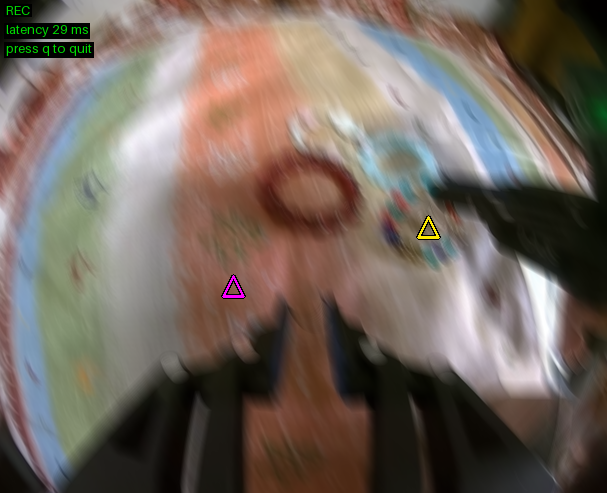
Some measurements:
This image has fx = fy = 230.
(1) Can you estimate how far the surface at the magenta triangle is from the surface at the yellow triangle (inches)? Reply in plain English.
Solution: Measured point to point, the surface at the yellow triangle and the surface at the magenta triangle are 5.8 inches apart.
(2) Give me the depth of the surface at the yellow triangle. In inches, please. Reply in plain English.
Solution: Relative to the camera, the surface at the yellow triangle sits at a depth of 6.4 inches.
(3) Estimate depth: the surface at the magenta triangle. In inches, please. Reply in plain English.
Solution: The picture puts the surface at the magenta triangle at a depth of 5.3 inches.
